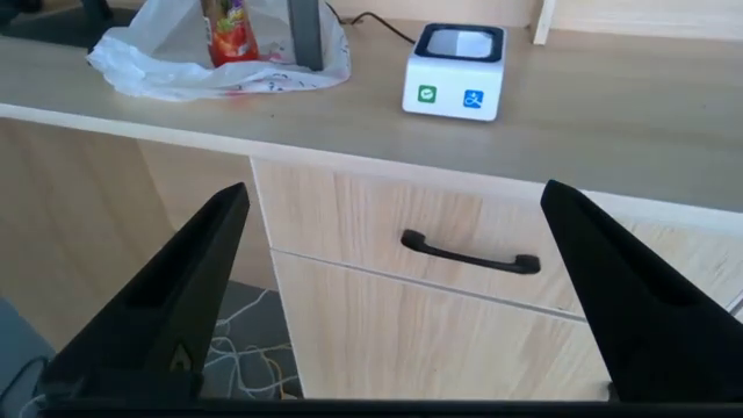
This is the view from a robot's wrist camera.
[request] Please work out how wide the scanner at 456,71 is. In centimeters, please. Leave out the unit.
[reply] 8.8
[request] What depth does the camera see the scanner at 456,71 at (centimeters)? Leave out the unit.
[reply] 35.5
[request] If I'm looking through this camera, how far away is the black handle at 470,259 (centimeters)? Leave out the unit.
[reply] 35.6
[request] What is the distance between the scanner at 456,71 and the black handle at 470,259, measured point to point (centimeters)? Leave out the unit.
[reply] 17.8
